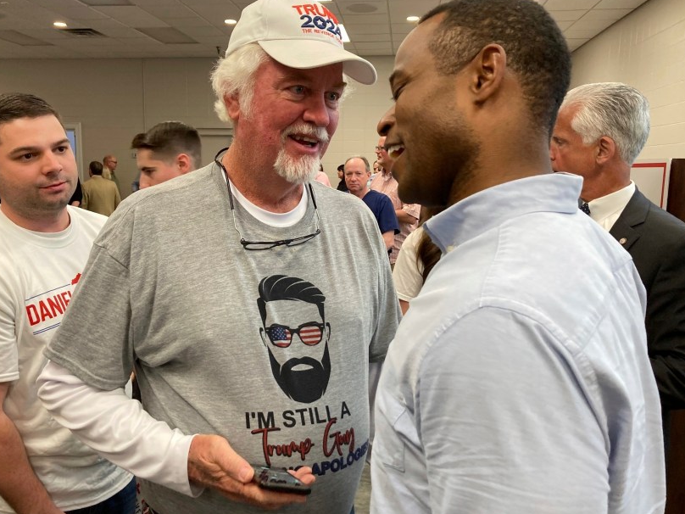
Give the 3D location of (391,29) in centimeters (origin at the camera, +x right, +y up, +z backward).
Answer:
(72, 338, -816)

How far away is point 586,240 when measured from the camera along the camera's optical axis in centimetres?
67

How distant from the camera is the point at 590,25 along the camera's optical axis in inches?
301

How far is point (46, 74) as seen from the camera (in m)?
10.5

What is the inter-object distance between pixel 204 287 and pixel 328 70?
571 mm

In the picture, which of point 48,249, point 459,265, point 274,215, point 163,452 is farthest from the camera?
point 48,249

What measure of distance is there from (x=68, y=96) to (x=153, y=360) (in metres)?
11.1

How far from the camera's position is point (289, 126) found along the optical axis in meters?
1.23

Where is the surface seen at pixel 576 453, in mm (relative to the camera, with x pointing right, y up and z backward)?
(236, -198, -561)

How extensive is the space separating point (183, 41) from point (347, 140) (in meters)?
3.29

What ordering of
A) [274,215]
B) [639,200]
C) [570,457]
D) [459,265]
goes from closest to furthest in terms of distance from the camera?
[570,457] → [459,265] → [274,215] → [639,200]

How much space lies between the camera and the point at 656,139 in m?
6.26

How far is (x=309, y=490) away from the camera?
3.24ft

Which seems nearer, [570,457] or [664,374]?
[570,457]

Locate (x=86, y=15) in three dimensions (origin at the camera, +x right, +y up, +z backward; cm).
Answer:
(-354, 333, -749)

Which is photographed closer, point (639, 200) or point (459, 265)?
point (459, 265)

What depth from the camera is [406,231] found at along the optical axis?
483cm

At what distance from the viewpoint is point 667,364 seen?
1567 millimetres

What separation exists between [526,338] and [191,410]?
760 millimetres

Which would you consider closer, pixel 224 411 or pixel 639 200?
pixel 224 411

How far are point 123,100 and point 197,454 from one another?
35.5 feet

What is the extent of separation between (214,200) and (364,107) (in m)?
9.33

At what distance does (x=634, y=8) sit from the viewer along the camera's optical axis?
678cm
